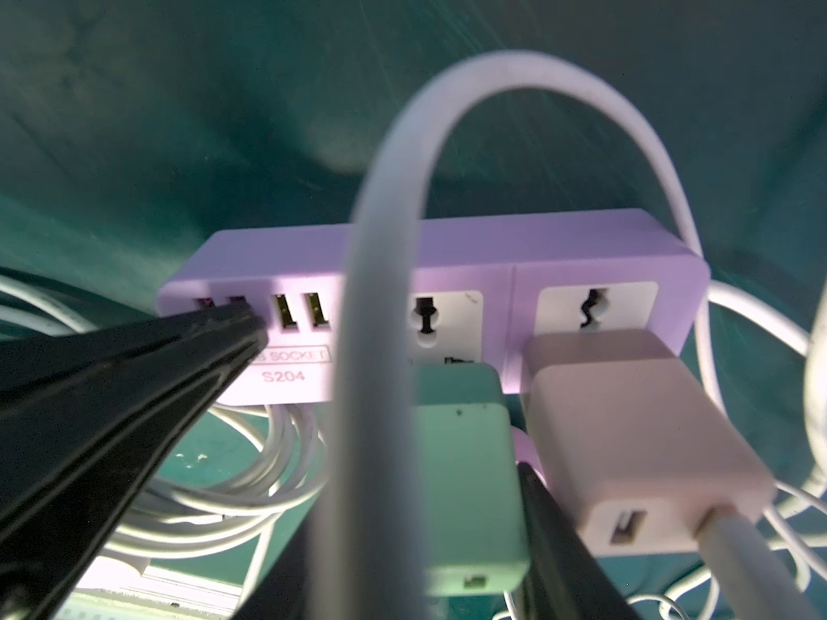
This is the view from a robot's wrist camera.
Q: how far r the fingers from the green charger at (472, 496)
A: 2.5 centimetres from the fingertips.
